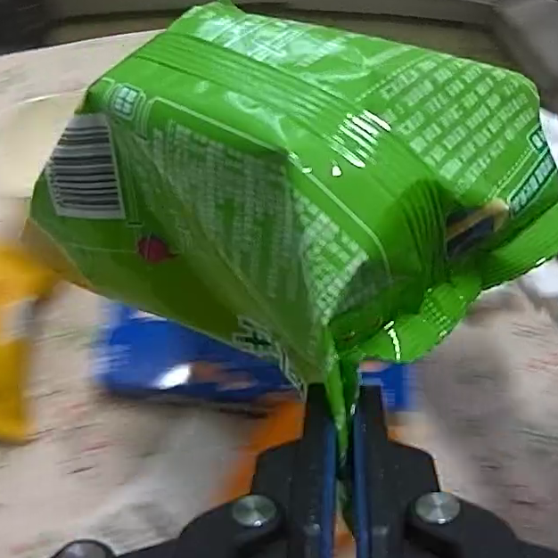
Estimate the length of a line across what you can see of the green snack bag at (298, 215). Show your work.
True span ≈ 8.6 cm
Edges: (222, 339), (405, 45)
Span in the image = √((405 − 222)² + (339 − 45)²) = 346 px
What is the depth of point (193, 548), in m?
0.069
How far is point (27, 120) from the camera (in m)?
0.281
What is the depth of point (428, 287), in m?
0.121
